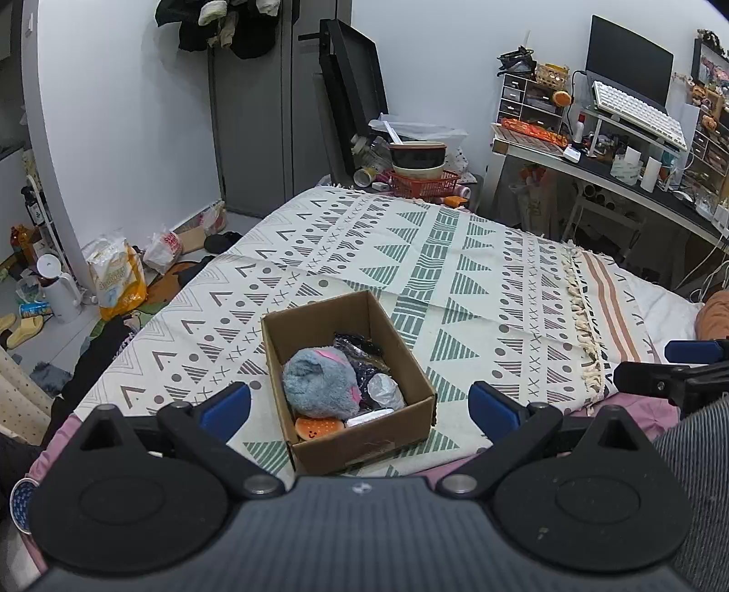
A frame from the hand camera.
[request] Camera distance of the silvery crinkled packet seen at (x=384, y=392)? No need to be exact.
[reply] Approximately 0.38 m
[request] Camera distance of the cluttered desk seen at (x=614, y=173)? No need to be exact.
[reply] Approximately 0.68 m
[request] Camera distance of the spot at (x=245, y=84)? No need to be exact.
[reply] Approximately 1.33 m
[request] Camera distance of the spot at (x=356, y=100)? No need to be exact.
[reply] Approximately 0.87 m
